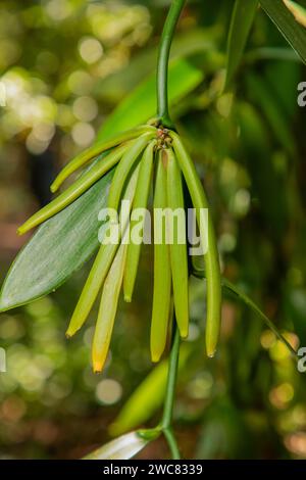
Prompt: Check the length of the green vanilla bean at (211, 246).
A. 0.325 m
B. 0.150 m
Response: B

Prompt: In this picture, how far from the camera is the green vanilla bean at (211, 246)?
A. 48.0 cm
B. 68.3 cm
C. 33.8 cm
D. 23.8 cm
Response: B

